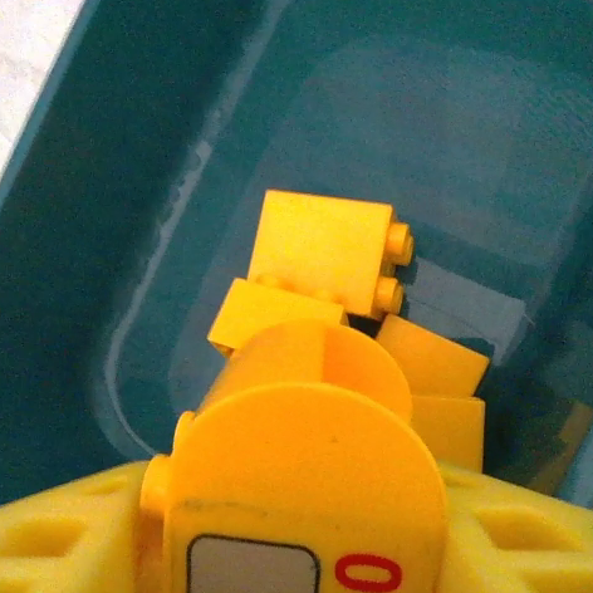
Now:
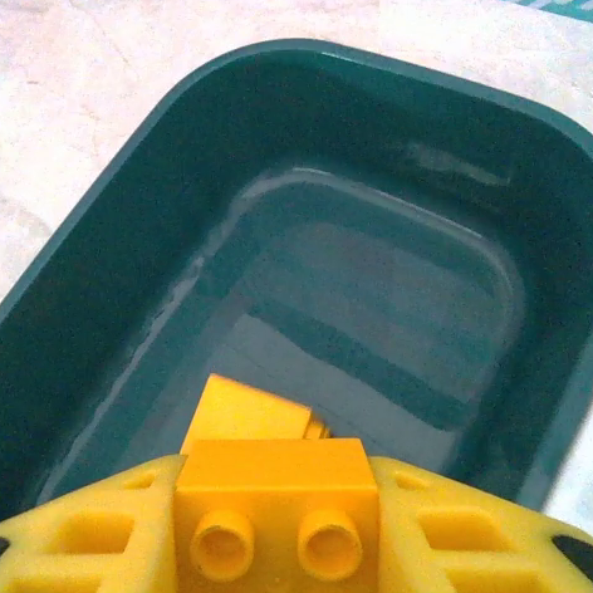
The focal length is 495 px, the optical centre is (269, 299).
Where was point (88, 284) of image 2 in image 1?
[113, 112]
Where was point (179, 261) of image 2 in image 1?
[212, 84]
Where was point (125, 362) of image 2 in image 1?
[171, 208]
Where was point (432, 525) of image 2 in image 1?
on the gripper
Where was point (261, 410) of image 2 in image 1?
[332, 219]
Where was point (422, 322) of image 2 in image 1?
[515, 102]
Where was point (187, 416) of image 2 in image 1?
[248, 255]
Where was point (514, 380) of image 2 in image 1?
out of view
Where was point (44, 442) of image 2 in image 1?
[102, 301]
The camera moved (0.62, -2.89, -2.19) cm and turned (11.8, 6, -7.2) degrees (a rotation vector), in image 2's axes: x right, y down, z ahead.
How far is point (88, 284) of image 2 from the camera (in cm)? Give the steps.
Match in image 1: (113, 112)
Lens distortion: small
Without the rotation = (113, 112) rotated by (-11.8, -6, 7.2) degrees = (83, 196)
Disparity in y = 196 − 284 = -88 px
Pixels from centre = 196 − 299 = -103 px
Depth = (focal length × move down − pixels from centre × move ahead) / disparity = (495 × (-2.89) − (-103) × (-2.19)) / (-88) = (-1430.55 − 225.57) / (-88) = -1656.12 / (-88) = 18.8 cm
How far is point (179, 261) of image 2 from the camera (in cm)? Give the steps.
Match in image 1: (212, 84)
Lens distortion: small
Without the rotation = (212, 84) rotated by (-11.8, -6, 7.2) degrees = (184, 186)
Disparity in y = 186 − 261 = -75 px
Pixels from centre = 186 − 299 = -113 px
Depth = (focal length × move down − pixels from centre × move ahead) / disparity = (495 × (-2.89) − (-113) × (-2.19)) / (-75) = (-1430.55 − 247.47) / (-75) = -1678.02 / (-75) = 22.4 cm
